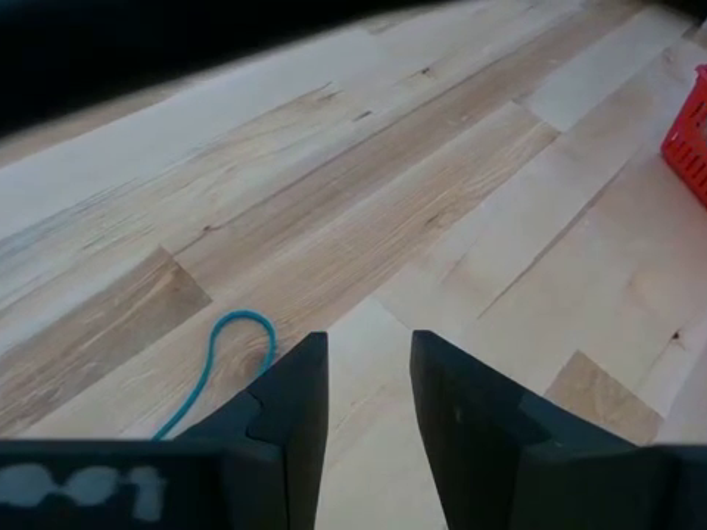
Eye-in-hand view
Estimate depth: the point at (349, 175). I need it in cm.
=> 27.6 cm
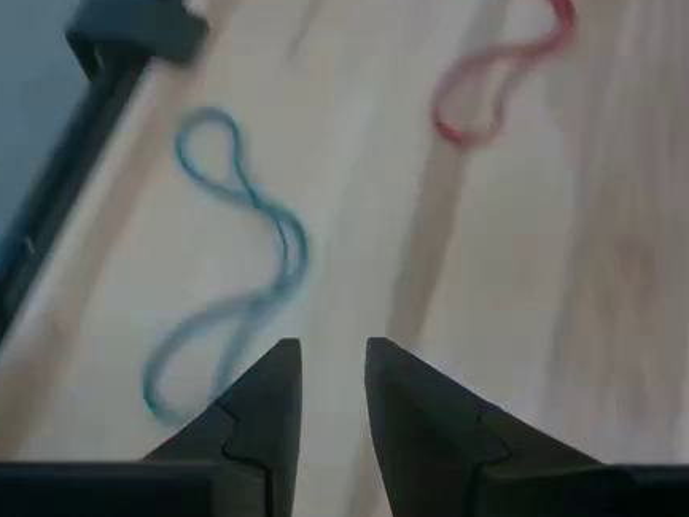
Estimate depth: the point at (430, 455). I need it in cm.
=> 7.3 cm
